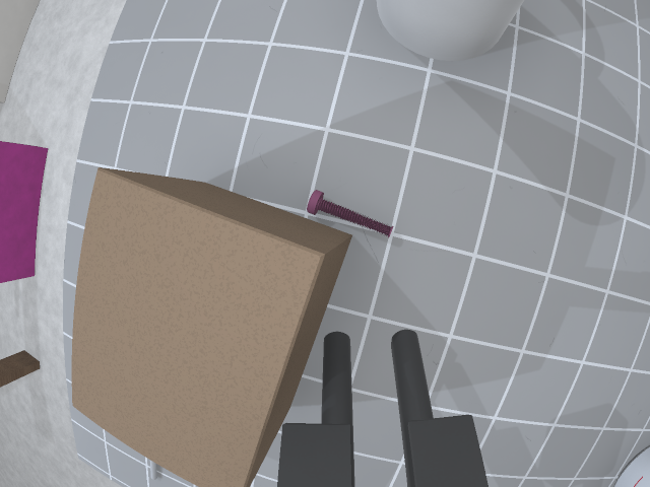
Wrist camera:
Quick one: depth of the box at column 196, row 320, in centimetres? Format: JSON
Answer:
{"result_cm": 9.8}
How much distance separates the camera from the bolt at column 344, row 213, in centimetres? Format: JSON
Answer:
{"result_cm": 16.0}
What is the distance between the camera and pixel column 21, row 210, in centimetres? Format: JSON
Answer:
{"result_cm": 102.1}
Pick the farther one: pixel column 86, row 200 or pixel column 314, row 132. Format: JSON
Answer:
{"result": "pixel column 86, row 200"}
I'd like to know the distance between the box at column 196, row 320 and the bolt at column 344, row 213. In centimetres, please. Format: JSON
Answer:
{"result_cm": 8.6}
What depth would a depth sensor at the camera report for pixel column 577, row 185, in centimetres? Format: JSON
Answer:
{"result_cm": 14.7}
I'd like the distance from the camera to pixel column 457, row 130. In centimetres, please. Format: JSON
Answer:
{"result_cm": 15.6}
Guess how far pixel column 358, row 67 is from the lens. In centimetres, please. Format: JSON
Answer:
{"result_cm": 16.1}
